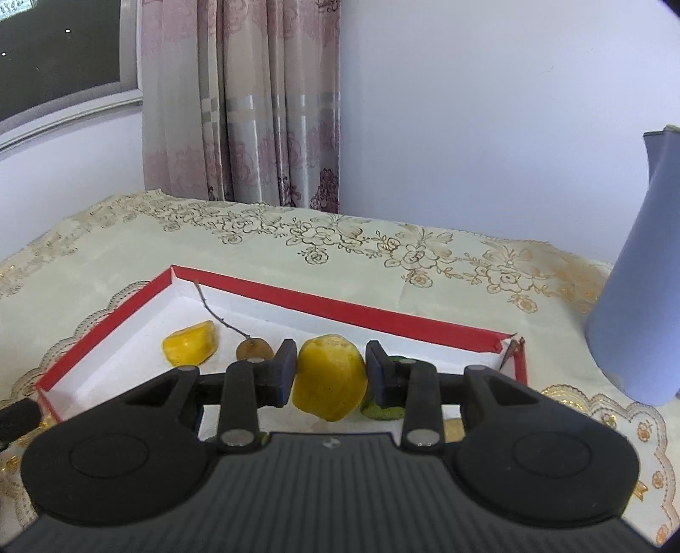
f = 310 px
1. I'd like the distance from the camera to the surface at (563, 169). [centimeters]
Around 65.6cm.
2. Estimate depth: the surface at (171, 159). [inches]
Approximately 27.9in.
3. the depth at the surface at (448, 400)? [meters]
I'd estimate 0.085m.
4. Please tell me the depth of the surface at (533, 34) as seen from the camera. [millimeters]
Looks like 523mm.
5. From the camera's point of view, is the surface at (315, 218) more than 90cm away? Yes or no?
No
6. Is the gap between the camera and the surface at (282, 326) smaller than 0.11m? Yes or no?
No
